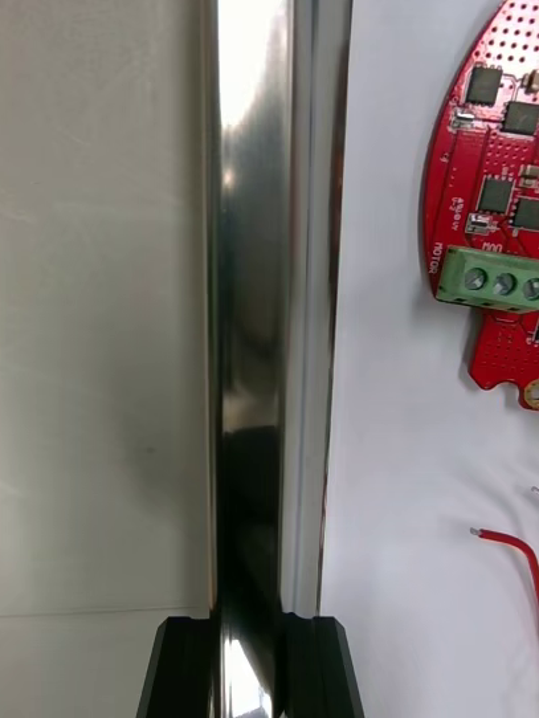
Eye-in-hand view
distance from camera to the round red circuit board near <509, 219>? 4.3 inches.
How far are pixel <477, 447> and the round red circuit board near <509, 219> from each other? 2.0 inches.
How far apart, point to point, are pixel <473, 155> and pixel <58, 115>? 3.2 inches.
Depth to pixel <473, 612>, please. 5.4 inches.
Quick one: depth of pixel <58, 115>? 3.8 inches.
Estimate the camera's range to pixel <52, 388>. 4.3 inches.
